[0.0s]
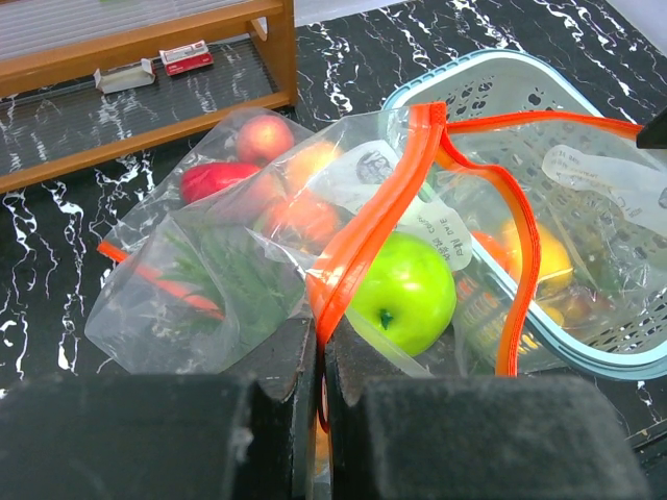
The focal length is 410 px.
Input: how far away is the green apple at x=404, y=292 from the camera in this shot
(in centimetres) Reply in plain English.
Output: It's 23.1 centimetres away.
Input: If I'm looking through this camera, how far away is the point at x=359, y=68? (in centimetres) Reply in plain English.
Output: Estimated at 62.2 centimetres.
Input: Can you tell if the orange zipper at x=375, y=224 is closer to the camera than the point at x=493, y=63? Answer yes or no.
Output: Yes
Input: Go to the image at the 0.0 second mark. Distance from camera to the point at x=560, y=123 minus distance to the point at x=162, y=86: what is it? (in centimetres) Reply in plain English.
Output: Roughly -22.4 centimetres.
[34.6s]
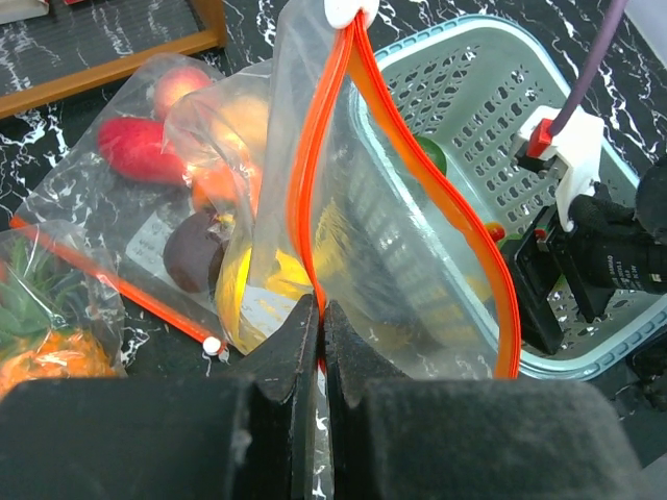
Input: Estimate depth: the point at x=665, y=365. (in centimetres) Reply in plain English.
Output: The camera is 47.1 centimetres from the point at x=665, y=365.
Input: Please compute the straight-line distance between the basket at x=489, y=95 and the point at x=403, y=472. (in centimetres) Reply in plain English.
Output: Approximately 47.7 centimetres.
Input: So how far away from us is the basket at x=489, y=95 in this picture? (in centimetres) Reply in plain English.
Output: Depth: 43.4 centimetres.
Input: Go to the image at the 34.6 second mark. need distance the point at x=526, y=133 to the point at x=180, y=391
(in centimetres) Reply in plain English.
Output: Around 29.0 centimetres.
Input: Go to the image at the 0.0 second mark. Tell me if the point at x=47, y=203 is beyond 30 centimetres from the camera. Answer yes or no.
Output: Yes
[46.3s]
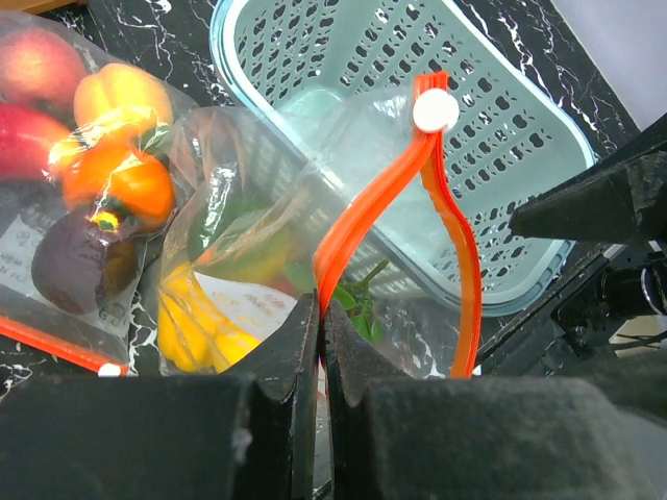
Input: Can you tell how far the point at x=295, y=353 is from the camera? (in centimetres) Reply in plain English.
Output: Approximately 9.1 centimetres.
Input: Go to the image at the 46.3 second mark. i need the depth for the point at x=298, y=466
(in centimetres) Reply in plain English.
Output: The camera is 6.4 centimetres from the point at x=298, y=466.
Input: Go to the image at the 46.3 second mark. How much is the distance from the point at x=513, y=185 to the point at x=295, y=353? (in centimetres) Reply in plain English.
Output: Roughly 37.3 centimetres.
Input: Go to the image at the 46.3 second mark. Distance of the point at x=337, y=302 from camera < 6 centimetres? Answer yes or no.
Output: No
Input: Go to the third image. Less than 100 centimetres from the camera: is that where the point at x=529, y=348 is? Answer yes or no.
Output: Yes
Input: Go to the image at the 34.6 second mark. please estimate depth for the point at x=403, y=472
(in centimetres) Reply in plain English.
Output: It's roughly 2.9 centimetres from the lens.
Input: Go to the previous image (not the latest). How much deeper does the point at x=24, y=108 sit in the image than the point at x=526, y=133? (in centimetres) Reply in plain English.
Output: It's 17.4 centimetres deeper.
